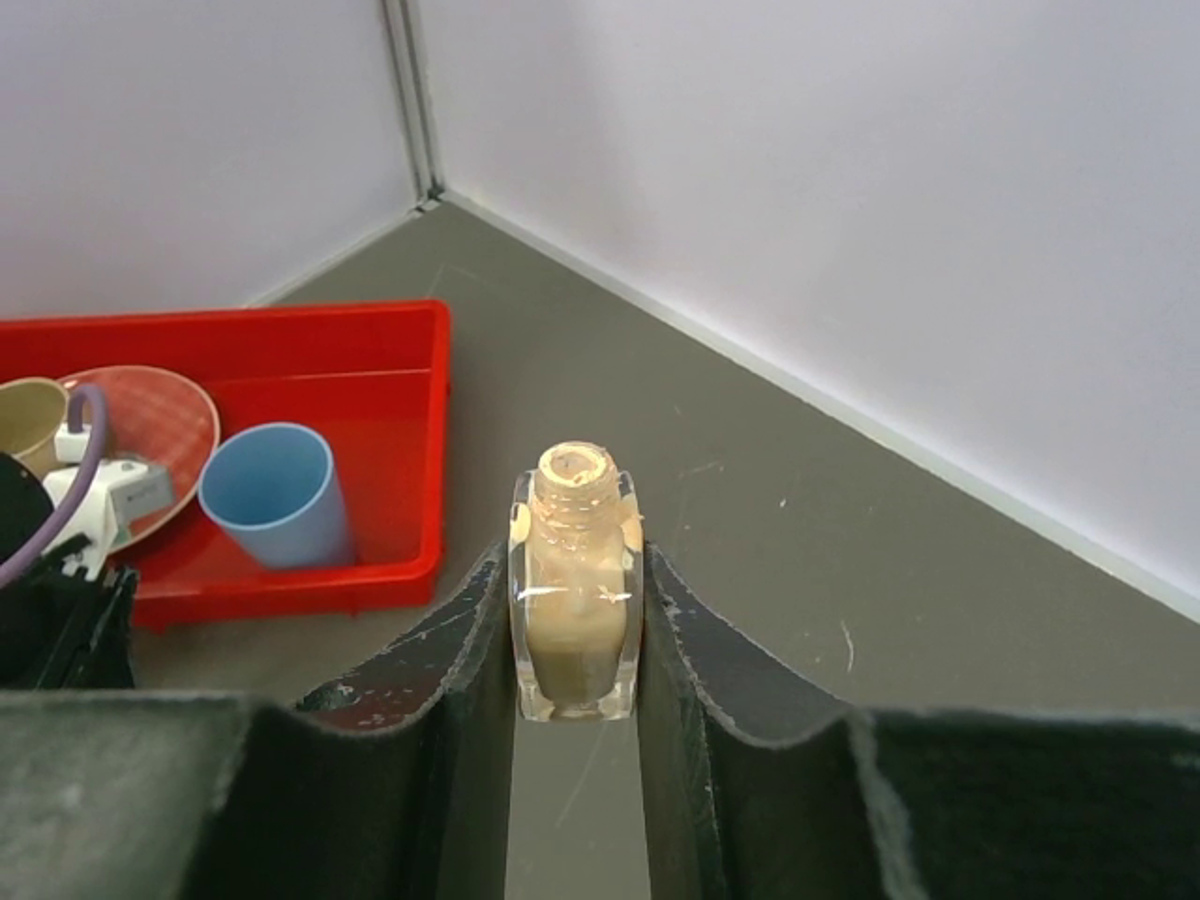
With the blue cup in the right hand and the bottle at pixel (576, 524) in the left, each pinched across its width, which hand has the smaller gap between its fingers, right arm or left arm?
Left arm
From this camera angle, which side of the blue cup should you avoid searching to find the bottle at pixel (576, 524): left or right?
Left
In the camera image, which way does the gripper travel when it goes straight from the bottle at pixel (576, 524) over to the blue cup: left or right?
Left
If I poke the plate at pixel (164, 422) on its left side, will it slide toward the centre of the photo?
Yes
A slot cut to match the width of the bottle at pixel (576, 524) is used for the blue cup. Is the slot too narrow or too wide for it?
Too narrow
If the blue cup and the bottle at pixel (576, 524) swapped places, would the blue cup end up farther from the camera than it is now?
No
